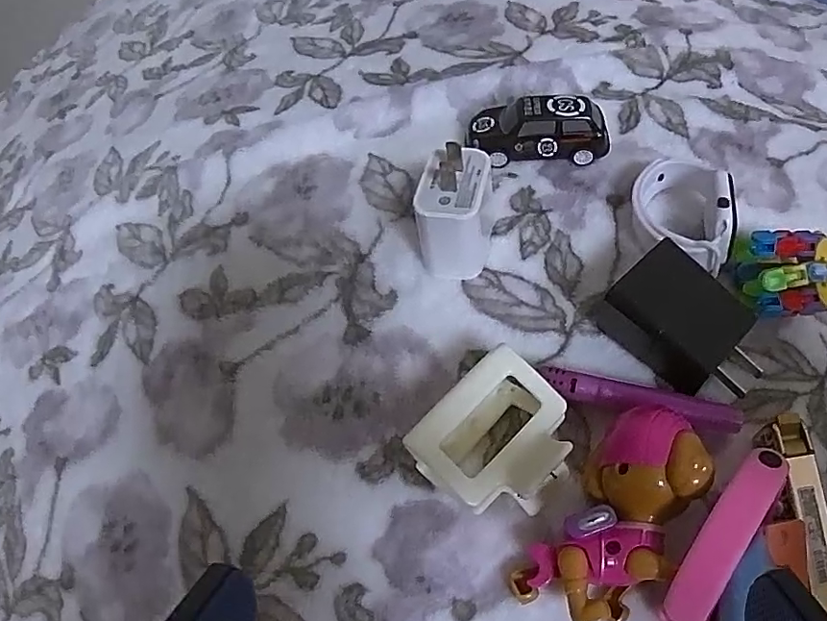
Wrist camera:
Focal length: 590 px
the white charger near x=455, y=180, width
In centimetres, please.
2.9
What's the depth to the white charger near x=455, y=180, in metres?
0.230
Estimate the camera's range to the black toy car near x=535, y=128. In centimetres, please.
26.8
